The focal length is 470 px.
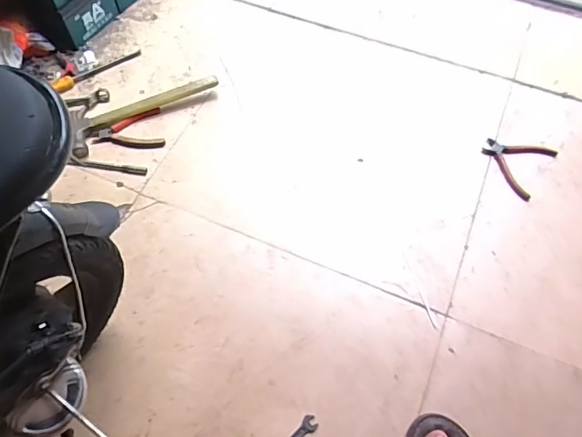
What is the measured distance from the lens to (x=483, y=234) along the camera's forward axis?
0.85 metres

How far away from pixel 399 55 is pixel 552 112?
1.172ft

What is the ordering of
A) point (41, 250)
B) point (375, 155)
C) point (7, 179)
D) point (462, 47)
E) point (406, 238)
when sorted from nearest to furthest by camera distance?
point (7, 179)
point (41, 250)
point (406, 238)
point (375, 155)
point (462, 47)

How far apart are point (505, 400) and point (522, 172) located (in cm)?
43.6

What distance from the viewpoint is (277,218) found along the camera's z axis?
0.87 m

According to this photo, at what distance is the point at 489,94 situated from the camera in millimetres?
1017

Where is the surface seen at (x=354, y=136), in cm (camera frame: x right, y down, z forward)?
(13.0, -16.7, 96.1)

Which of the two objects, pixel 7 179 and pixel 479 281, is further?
pixel 479 281

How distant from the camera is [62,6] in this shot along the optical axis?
1015 millimetres

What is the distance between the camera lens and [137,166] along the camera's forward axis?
3.048ft

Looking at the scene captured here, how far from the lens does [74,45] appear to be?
3.523 ft

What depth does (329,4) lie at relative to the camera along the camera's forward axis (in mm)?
1197

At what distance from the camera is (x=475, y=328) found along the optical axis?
77.6cm

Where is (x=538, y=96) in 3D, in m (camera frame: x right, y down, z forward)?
(0.537, -0.264, 1.019)

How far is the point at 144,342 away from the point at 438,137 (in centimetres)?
68.4

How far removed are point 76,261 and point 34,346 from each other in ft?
0.34

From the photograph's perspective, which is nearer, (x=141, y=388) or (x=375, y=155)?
(x=141, y=388)

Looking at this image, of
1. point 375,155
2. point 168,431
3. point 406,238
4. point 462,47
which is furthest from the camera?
point 462,47

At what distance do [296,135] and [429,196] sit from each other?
28.8cm

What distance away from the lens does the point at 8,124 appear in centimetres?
35.7

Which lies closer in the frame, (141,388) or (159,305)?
(141,388)

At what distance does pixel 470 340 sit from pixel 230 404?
39.5 cm

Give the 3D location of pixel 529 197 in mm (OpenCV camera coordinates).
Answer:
(453, -40, 891)
